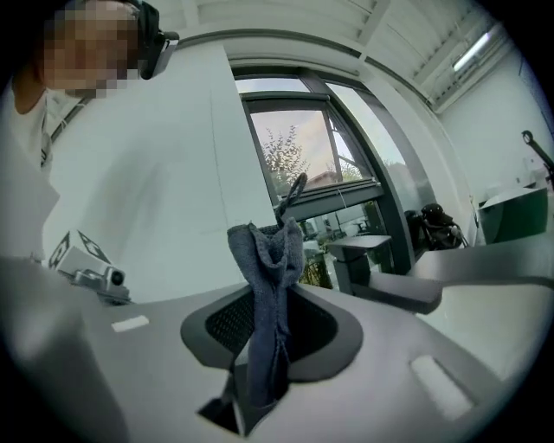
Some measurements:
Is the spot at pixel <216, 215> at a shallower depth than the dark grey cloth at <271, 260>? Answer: No.
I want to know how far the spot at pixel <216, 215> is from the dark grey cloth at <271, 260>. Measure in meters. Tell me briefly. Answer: 0.204 meters
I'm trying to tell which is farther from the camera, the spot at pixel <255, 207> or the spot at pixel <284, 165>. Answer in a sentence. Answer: The spot at pixel <284, 165> is more distant.
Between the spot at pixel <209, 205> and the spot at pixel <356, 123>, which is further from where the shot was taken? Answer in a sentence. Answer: The spot at pixel <356, 123> sits farther back.
